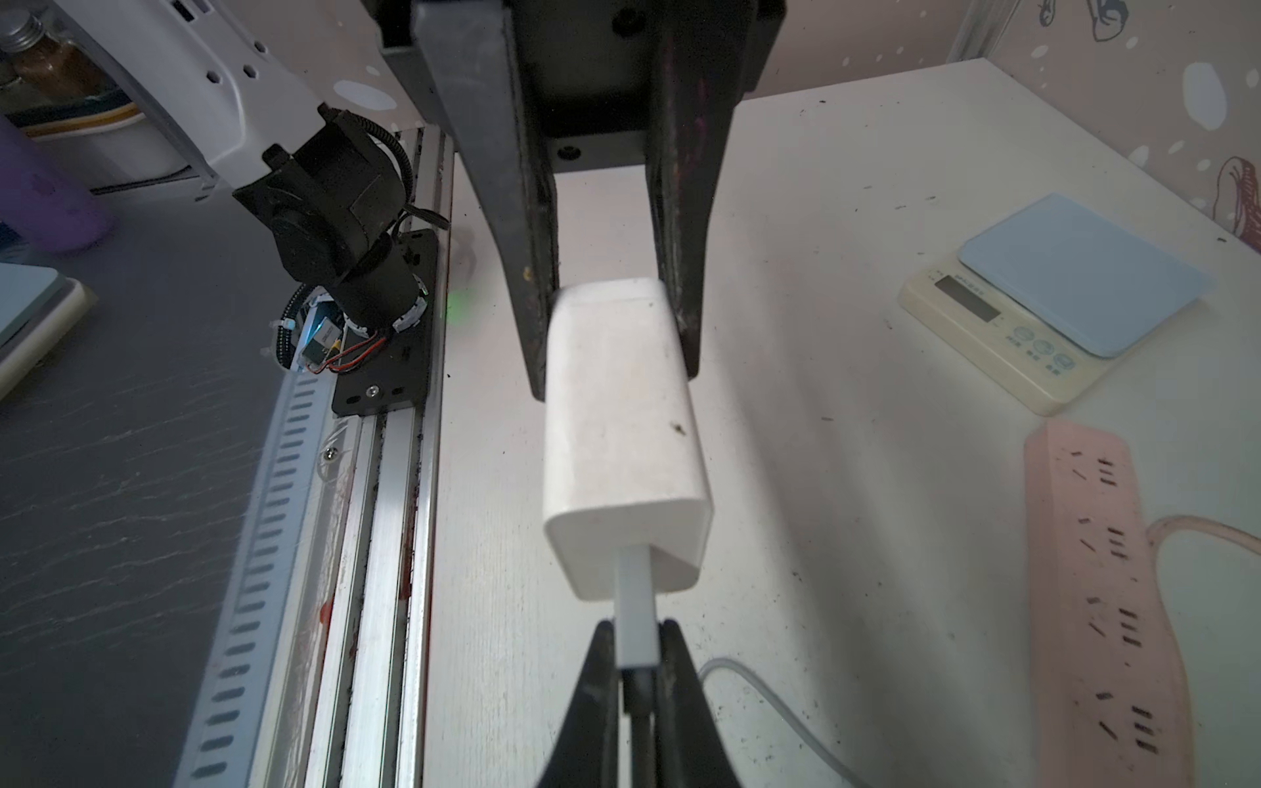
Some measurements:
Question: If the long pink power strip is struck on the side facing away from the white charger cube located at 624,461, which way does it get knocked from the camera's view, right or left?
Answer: left

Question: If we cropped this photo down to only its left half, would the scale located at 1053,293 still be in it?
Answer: no

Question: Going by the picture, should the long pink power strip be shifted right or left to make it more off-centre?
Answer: right

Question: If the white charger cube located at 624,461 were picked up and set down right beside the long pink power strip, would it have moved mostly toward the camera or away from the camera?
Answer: away from the camera

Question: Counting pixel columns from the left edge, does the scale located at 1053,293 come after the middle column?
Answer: yes

